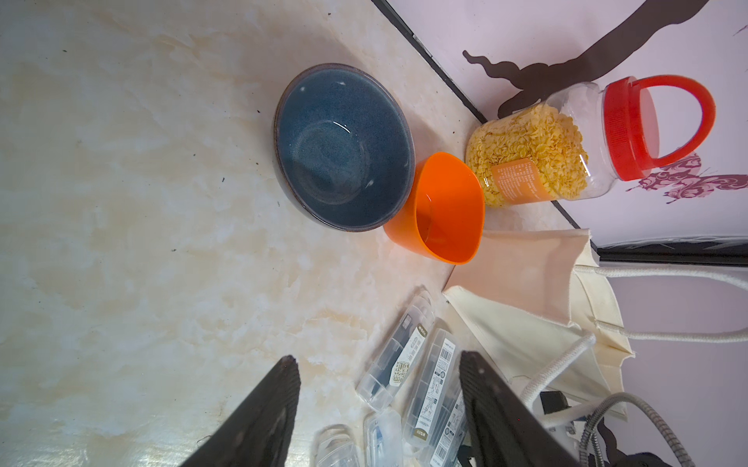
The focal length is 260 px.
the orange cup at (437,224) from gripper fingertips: 28 cm
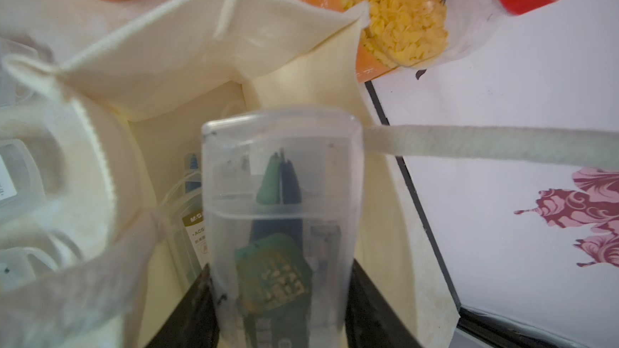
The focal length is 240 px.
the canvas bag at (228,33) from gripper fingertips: 9 cm
